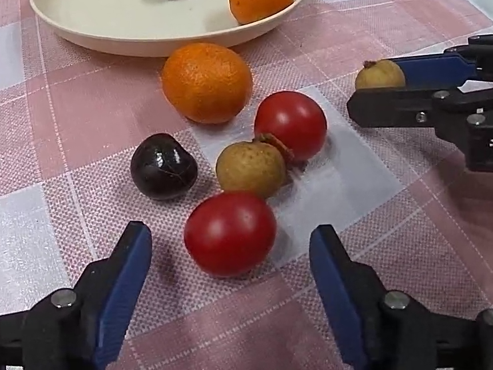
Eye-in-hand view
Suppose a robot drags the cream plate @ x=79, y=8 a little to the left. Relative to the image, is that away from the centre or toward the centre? Away from the centre
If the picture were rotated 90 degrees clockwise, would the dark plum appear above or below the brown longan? Above
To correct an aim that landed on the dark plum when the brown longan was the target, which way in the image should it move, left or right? Right
